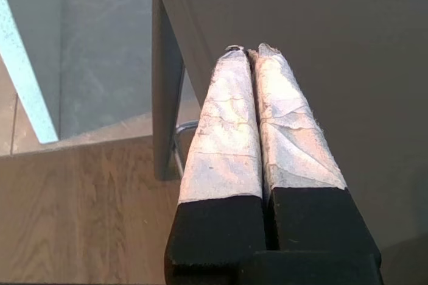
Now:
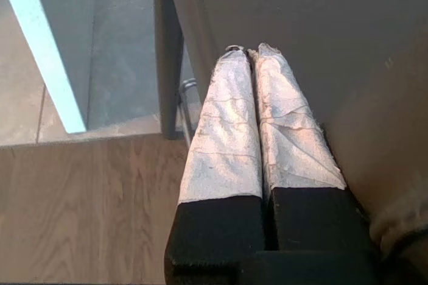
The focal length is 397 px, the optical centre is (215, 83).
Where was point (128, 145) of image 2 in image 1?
[99, 152]
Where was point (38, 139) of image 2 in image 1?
[12, 150]
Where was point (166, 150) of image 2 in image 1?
[135, 153]
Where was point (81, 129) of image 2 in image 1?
[54, 139]
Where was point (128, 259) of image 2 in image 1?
[103, 254]
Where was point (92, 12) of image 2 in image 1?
[59, 30]
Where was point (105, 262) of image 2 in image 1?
[82, 259]
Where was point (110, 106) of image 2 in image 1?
[80, 117]
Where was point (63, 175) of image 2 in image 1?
[38, 183]
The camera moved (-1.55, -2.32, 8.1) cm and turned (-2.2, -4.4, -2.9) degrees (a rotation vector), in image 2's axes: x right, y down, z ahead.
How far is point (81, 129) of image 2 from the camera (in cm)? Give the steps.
Same point in image 1: (54, 139)
Lens distortion: small
Corrected for the turn = (54, 139) rotated by (2.2, 4.4, 2.9) degrees = (87, 115)
Shift in y = 115 - 129 = -14 px
Pixels from centre = 115 - 83 = 32 px
Depth = (focal length * move down - pixels from centre * move ahead) / shift = (397 * (-2.32) - 32 * 8.1) / (-14) = (-921.04 - 259.2) / (-14) = -1180.24 / (-14) = 84.3 cm
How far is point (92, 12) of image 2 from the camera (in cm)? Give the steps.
Same point in image 1: (59, 30)
Lens distortion: small
Corrected for the turn = (59, 30) rotated by (2.2, 4.4, 2.9) degrees = (96, 9)
Shift in x = 96 - 92 = 4 px, too small to triangulate
Depth by eye ~ 105.2 cm
